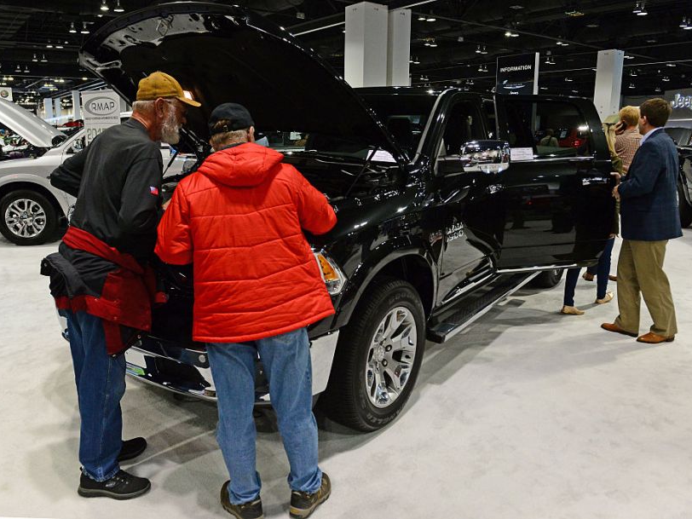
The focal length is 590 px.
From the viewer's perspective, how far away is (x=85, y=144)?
8024mm

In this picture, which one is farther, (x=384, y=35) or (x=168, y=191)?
(x=384, y=35)

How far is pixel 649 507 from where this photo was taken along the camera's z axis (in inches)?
95.7

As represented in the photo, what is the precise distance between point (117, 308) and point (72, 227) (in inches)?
15.1

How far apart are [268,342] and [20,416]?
6.07ft

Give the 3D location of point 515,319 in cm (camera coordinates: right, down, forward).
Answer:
(136, 48, 481)

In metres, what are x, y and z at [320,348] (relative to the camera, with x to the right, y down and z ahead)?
(-0.10, 0.36, 2.40)

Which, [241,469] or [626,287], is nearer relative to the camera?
[241,469]

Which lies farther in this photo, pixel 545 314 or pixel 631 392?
pixel 545 314

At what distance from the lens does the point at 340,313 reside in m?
2.45

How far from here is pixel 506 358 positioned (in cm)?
399

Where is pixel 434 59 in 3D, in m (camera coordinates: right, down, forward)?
(3.41, -7.74, 23.01)

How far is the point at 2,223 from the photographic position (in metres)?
7.56

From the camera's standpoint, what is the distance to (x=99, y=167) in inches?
87.0

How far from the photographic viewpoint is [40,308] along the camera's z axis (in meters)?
4.98

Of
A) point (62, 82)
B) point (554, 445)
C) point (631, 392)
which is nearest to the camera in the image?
point (554, 445)

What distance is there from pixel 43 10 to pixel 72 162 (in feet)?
48.4

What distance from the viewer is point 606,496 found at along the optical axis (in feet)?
8.20

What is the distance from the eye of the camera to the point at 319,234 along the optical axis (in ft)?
7.63

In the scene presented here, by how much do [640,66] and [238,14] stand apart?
88.1 ft

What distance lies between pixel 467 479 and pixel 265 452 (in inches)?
36.9

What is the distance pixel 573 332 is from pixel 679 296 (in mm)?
1701

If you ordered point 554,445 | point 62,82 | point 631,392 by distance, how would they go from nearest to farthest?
point 554,445, point 631,392, point 62,82
